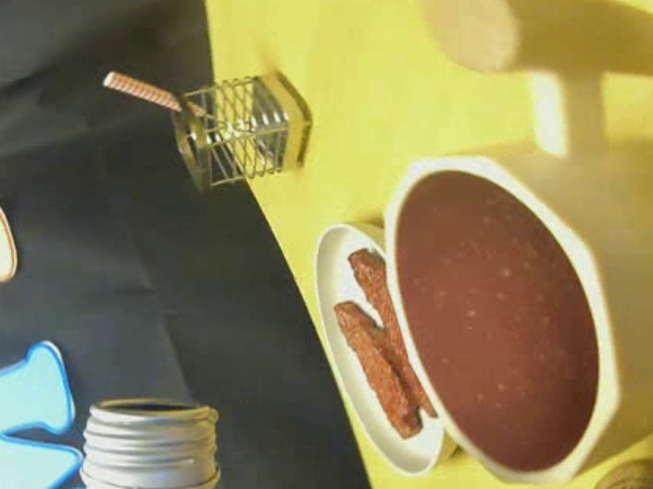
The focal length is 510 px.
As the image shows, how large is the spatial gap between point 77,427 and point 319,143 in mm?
501

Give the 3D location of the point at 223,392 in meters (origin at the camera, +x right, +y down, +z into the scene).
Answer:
(-0.126, 0.212, 0.611)

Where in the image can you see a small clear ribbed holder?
(242, 129)

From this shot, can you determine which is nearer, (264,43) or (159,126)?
(264,43)

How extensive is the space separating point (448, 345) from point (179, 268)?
61.3 centimetres

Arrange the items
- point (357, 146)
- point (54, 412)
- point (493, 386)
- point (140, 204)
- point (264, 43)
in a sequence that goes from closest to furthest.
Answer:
point (493, 386), point (357, 146), point (264, 43), point (54, 412), point (140, 204)

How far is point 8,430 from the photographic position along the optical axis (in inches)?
21.72

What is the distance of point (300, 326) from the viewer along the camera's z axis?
0.67 m

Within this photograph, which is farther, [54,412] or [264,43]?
[54,412]

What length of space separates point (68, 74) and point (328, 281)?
0.66 m

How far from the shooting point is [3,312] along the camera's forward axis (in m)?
0.65

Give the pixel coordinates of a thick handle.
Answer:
[488, 22]

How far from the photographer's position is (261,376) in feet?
2.05

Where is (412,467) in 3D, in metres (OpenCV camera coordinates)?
(0.066, 0.163, 0.315)

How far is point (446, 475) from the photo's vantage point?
12.44 inches

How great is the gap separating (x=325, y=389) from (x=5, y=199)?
62.8cm

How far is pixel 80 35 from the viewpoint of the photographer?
0.71 meters

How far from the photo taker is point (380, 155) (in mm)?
342

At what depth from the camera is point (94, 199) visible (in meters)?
0.75
